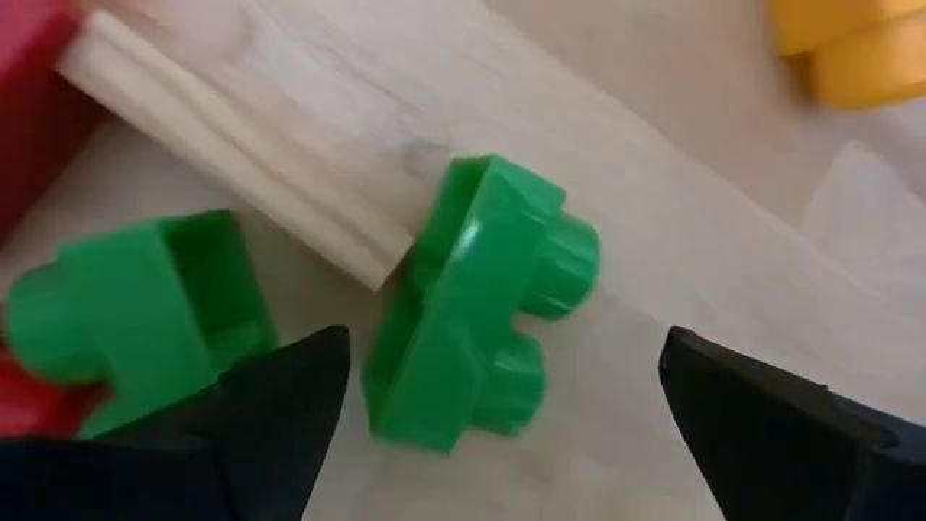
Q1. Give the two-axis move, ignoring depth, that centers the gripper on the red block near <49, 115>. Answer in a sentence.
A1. In the plane perpendicular to the gripper's axis, the tool must move to align with the red block near <49, 115> by 96 mm to the left and 51 mm up.

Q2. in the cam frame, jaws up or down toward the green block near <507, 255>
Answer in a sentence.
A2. In this camera frame, the fingers aim at the green block near <507, 255> once they move up.

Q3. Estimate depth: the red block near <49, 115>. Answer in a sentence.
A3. The red block near <49, 115> is at a depth of 95 mm.

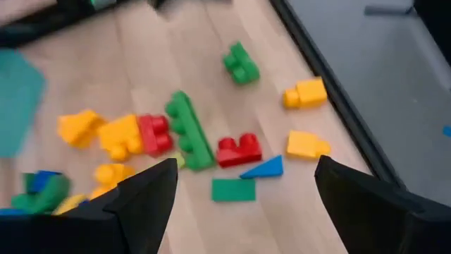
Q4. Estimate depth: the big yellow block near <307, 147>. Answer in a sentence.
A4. The big yellow block near <307, 147> is at a depth of 312 mm.

